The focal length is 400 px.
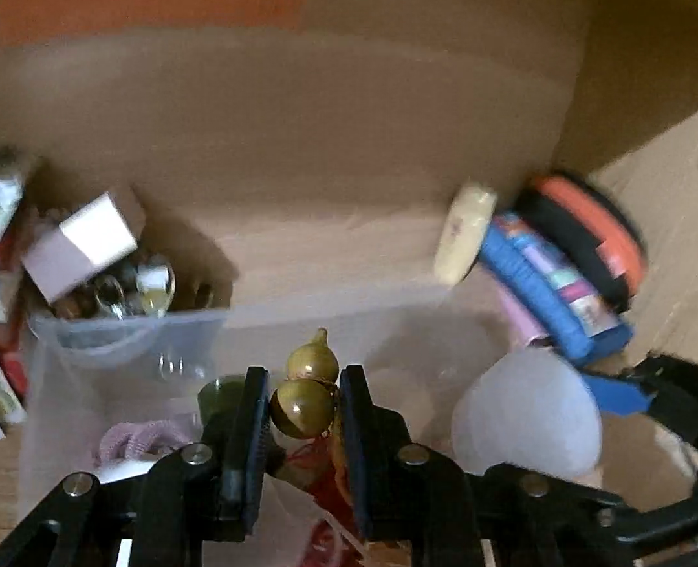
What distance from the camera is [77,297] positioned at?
20.2cm

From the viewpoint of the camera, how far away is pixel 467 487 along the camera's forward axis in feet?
0.227

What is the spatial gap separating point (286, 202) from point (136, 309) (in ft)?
0.488

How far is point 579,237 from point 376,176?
19.9cm

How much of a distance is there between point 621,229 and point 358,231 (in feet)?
0.826

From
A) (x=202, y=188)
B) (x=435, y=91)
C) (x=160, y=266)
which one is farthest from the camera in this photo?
(x=435, y=91)

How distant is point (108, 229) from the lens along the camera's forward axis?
19.1 centimetres

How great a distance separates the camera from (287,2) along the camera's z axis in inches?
8.41

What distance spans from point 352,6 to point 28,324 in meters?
0.305

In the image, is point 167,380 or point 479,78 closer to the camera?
point 167,380

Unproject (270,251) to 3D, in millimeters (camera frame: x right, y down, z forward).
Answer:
(-68, -28, 338)

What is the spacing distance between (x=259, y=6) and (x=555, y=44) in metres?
0.297

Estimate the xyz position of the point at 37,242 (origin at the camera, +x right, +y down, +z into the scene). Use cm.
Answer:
(-18.0, -2.4, 17.9)

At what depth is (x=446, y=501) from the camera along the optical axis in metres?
0.065

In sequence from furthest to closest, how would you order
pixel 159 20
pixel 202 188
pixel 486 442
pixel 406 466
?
pixel 202 188 > pixel 159 20 > pixel 486 442 > pixel 406 466

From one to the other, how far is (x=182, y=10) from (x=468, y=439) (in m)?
0.276

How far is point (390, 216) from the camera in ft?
1.220

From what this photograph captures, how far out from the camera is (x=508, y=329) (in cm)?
36.0

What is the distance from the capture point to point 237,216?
30.4 cm

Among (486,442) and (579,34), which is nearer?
(486,442)

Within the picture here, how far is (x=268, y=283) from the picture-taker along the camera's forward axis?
1.169ft

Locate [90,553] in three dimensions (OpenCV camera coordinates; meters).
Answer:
(-0.044, 0.049, 0.047)
